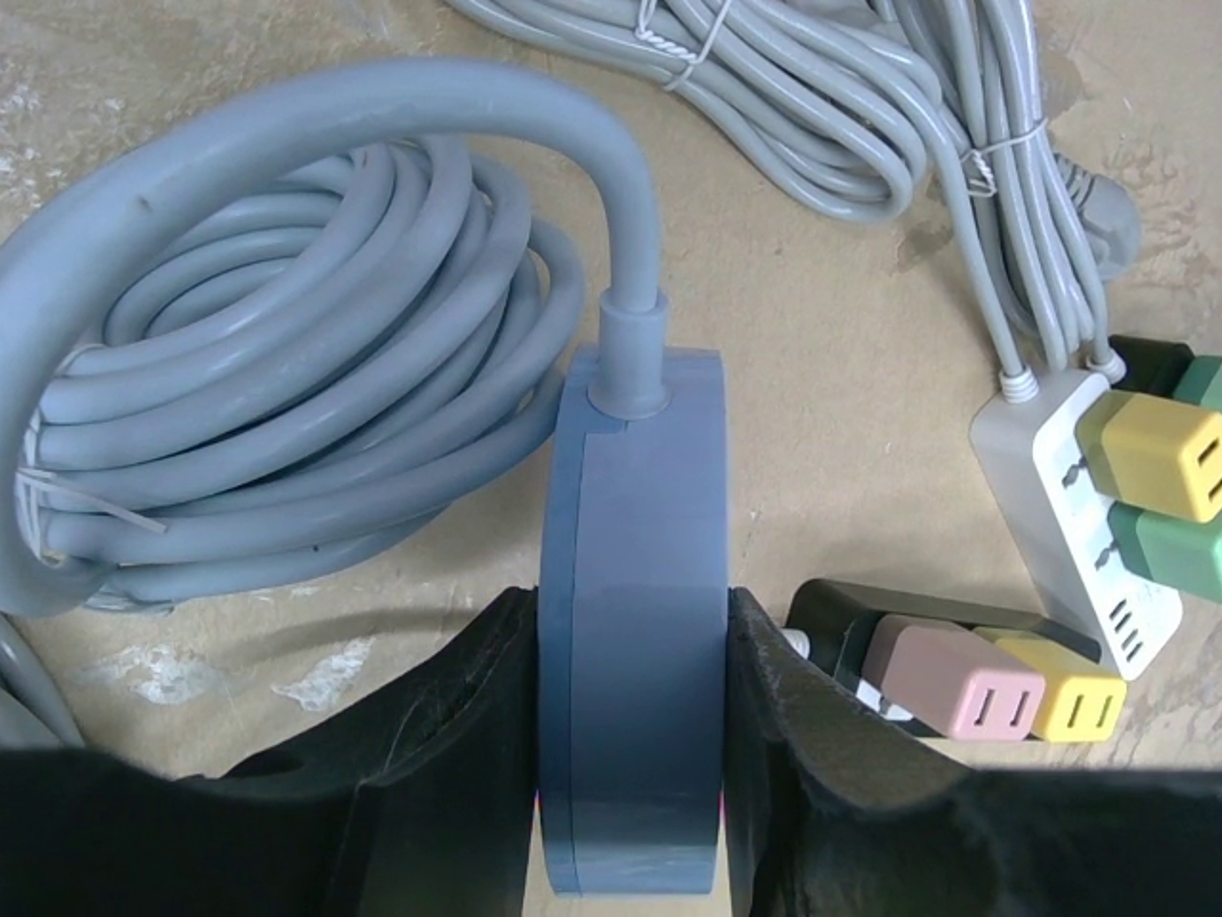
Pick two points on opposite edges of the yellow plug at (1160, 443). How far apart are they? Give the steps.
Physical span ~ 4.2 cm
Endpoints: (1145, 507), (1171, 402)
Span in the image = sqrt((1171 - 1145)**2 + (507 - 402)**2) = 108 px
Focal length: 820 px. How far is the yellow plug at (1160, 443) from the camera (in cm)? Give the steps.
Distance from the camera = focal length * physical span / span in the image = 820 * 4.2 / 108 = 31.9 cm
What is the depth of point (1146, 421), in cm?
30.0
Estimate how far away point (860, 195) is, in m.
0.263
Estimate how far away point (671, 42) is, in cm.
21.1
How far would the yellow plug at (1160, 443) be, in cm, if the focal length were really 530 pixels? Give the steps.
Distance from the camera = focal length * physical span / span in the image = 530 * 4.2 / 108 = 20.6 cm
